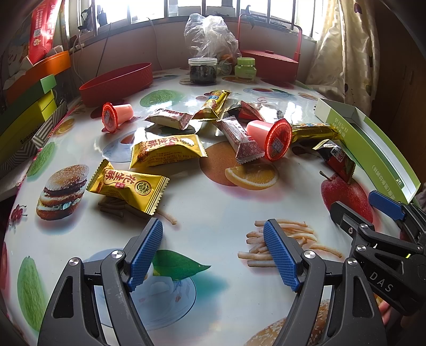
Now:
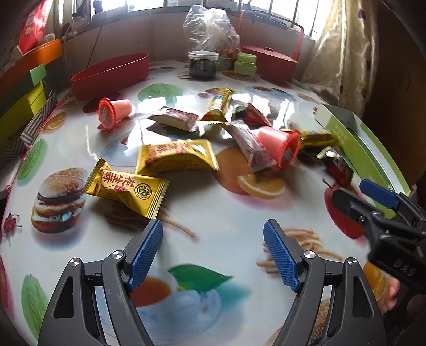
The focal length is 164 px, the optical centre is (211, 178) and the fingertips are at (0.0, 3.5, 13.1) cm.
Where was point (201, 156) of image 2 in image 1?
[188, 146]
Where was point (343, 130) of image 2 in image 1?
[344, 123]
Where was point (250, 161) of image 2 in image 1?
[237, 153]
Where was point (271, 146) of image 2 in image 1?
[260, 138]
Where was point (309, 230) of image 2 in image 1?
[302, 223]
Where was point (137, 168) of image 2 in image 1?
[131, 162]
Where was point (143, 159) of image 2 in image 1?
[136, 155]
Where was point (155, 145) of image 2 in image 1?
[146, 141]
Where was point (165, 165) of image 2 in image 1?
[156, 159]
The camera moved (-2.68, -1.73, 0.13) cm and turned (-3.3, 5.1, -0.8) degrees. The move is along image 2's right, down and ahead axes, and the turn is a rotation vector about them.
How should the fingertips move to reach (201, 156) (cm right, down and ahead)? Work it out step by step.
Same point in image 1: (188, 146)
Lens distortion: small
Without the rotation = (188, 146) rotated by (3.3, -5.1, 0.8) degrees = (173, 135)
Parallax in x = 173 - 201 = -28 px
Pixels from centre = 173 - 211 = -38 px
Depth = (focal length × move right - pixels from centre × move ahead) / parallax = (164 × (-2.68) - (-38) × 0.13) / (-28) = (-439.52 - (-4.94)) / (-28) = -434.58 / (-28) = 15.5 cm
Right of the camera = (x - centre x) × depth / focal length = (201 - 211) × 15.5 / 164 = -0.9 cm
Down from the camera = (y - centre y) × depth / focal length = (156 - 178) × 15.5 / 164 = -2.1 cm
From the fingertips = (right, down, depth) - fingertips = (-0.9, -2.1, 15.5) - (0.0, 3.5, 13.1) = (-0.9, -5.6, 2.4) cm
Between the fingers? no
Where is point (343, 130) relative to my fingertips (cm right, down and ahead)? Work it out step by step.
Same point in image 1: (344, 123)
Lens distortion: too large to triangulate
Estimated depth ≈ 20.4 cm
Right of the camera ≈ 22.6 cm
Down from the camera ≈ -8.3 cm
From the fingertips = (right, down, depth) - fingertips = (22.6, -8.3, 20.4) - (0.0, 3.5, 13.1) = (22.6, -11.8, 7.3) cm
Between the fingers? no
